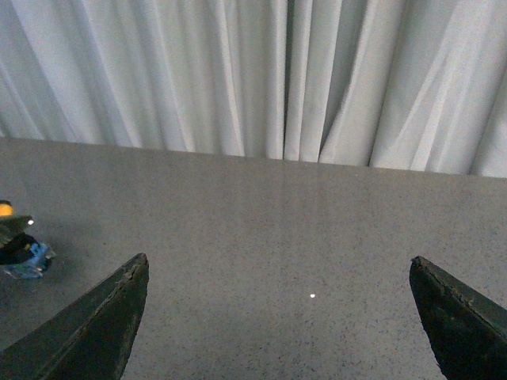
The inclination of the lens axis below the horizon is 32 deg.
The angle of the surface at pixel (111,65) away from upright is 2 deg.
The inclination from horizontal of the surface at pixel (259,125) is 88 deg.
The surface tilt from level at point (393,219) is 0 deg.
